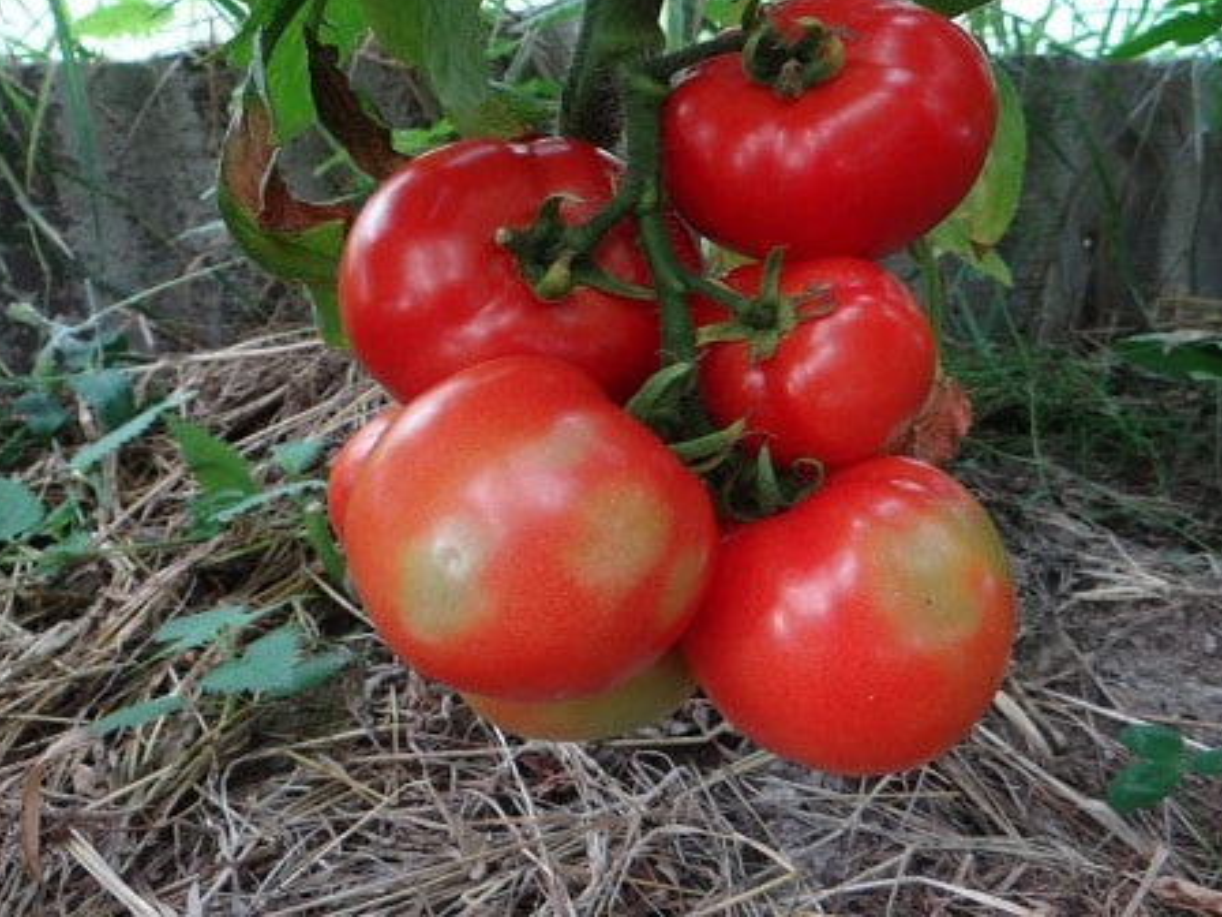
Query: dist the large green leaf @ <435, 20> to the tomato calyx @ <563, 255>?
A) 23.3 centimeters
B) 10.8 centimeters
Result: B)
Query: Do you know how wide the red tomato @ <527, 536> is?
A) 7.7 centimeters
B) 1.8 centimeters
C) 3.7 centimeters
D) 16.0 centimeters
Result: A)
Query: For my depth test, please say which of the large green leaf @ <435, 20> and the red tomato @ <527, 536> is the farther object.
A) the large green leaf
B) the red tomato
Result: A)
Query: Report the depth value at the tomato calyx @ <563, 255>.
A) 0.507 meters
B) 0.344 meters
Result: A)
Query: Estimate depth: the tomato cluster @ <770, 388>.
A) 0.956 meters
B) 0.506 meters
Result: B)
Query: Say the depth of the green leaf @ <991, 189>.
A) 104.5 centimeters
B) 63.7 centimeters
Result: B)
